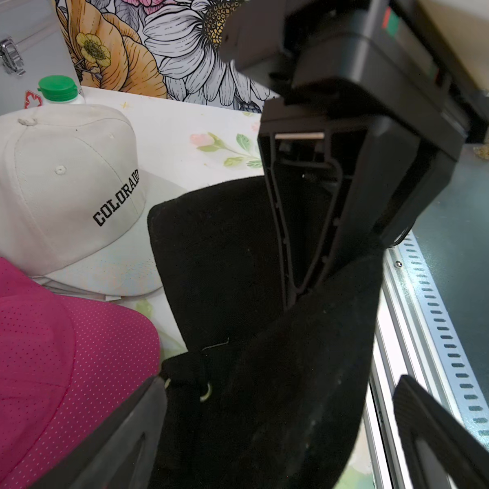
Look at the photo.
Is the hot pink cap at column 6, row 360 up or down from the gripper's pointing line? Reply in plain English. Go down.
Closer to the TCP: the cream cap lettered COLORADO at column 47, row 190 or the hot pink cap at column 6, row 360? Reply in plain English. I'd say the hot pink cap.
